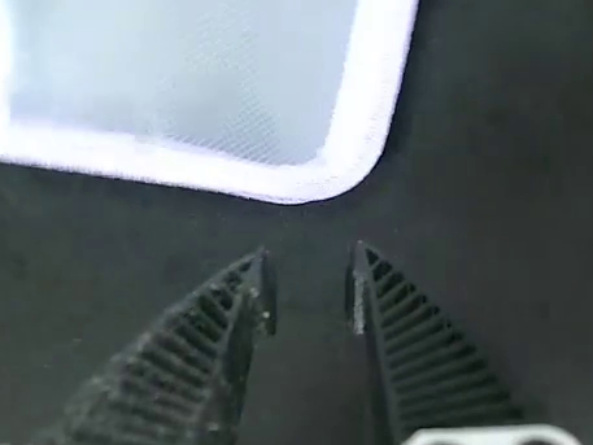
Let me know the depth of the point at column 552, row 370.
23.5 centimetres
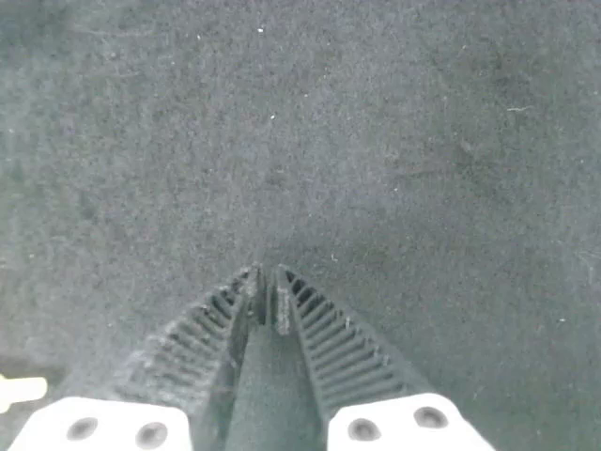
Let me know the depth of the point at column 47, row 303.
12.8 centimetres
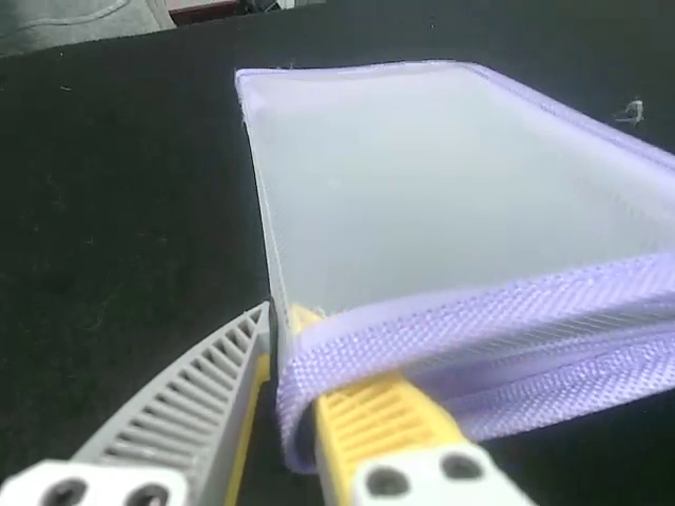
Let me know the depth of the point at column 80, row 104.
29.0 centimetres
